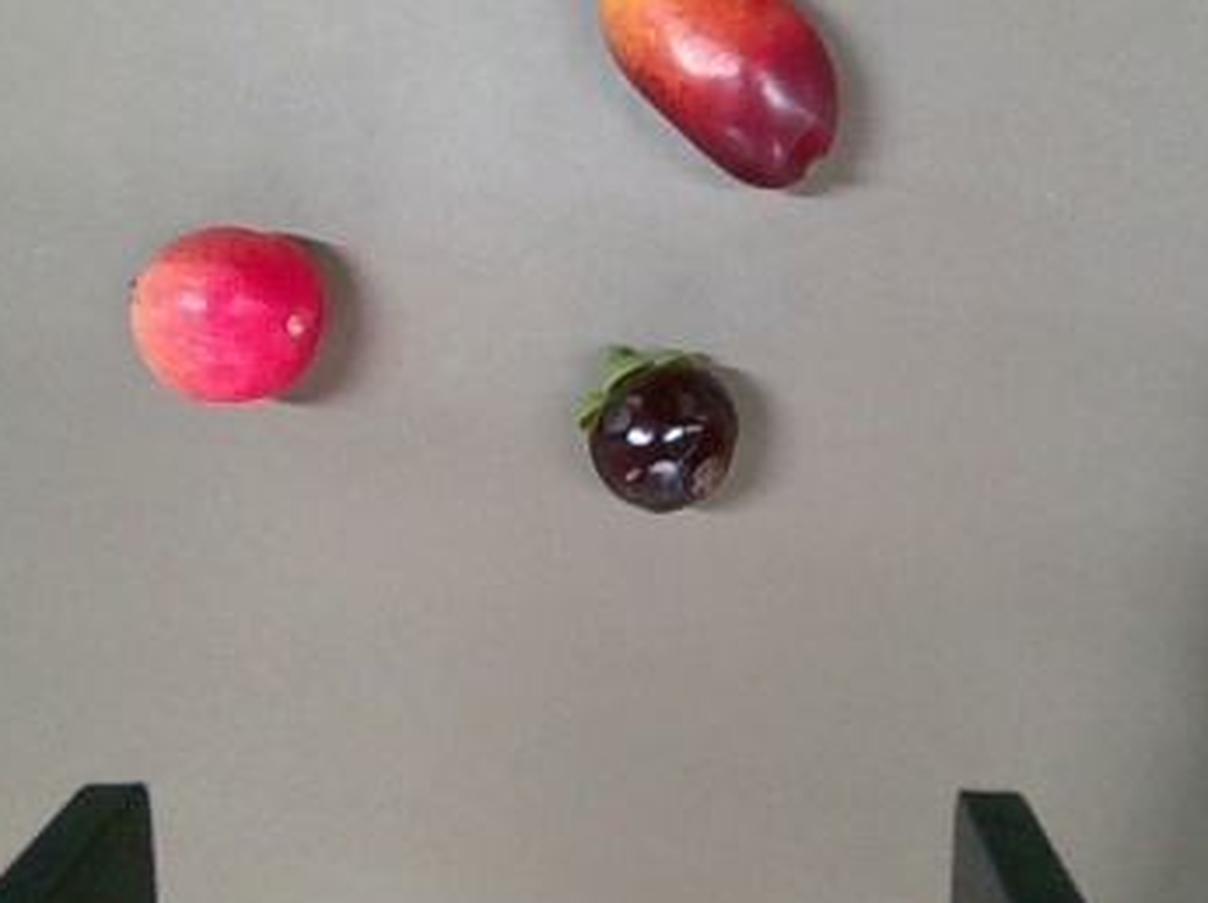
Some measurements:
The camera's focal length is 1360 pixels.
**In image terms, which way, right or left, should the gripper shift to go from the round pink fruit at pixel [229, 313] over to the mango?**
Right.

**If the right half of the photo were blacked out, could you still see the round pink fruit at pixel [229, 313]?**
Yes.

